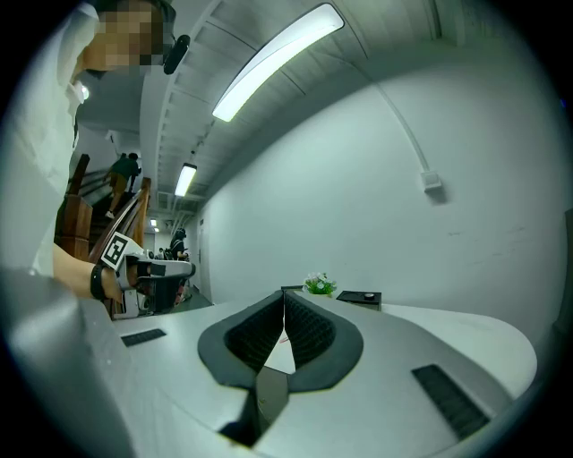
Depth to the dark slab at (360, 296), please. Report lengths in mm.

About 557 mm from the camera.

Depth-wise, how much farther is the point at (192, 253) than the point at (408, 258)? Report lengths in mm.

Around 3251 mm, I think.

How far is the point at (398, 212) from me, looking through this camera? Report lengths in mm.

About 569 mm from the camera.

